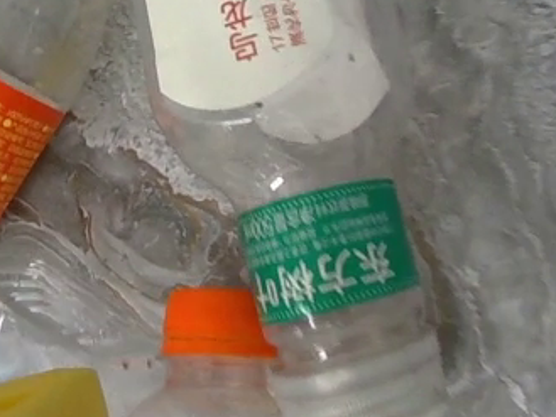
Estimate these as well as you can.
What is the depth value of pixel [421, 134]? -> approximately 19.0cm
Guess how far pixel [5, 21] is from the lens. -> approximately 19.1cm
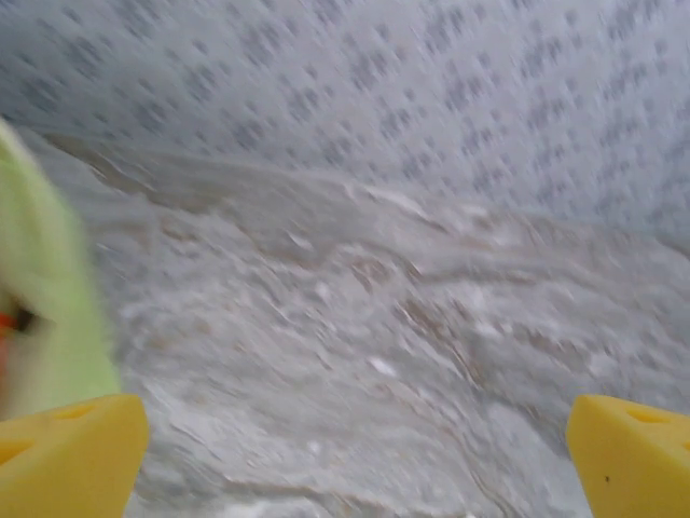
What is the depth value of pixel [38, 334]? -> approximately 12.8cm
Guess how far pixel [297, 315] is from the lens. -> approximately 47.7cm
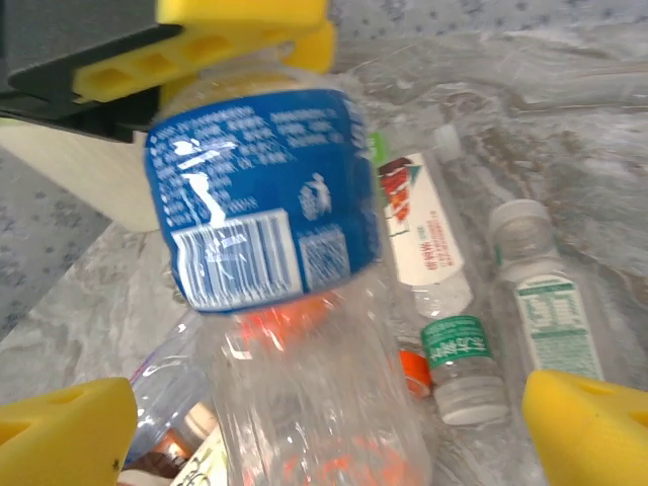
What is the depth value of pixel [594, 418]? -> approximately 7.0cm
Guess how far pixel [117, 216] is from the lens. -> approximately 46.9cm
